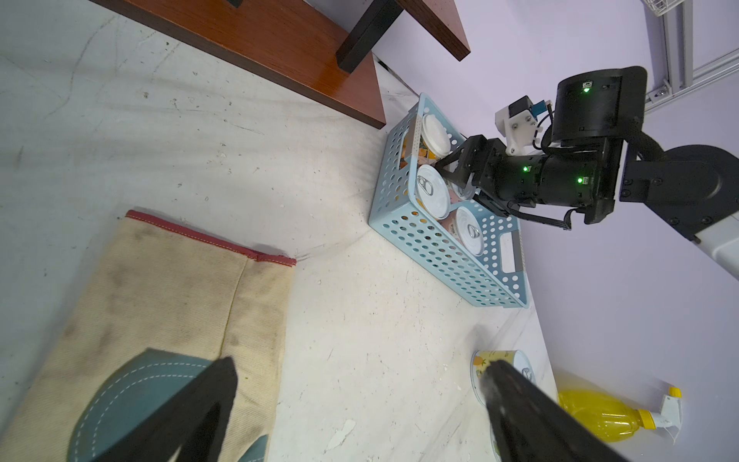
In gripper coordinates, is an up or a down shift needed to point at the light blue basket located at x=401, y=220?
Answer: down
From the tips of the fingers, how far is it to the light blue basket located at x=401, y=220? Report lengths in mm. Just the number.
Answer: 230
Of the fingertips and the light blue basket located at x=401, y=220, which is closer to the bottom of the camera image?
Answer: the fingertips
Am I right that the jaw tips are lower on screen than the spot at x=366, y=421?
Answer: no
